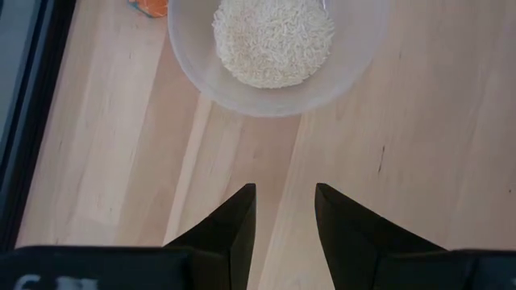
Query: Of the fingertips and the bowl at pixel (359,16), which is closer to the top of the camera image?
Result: the bowl at pixel (359,16)
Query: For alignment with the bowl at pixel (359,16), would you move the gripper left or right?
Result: right
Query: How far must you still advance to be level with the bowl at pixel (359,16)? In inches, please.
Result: 4.9
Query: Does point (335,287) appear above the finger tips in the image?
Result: no
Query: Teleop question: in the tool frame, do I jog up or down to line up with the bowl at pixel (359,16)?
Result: up
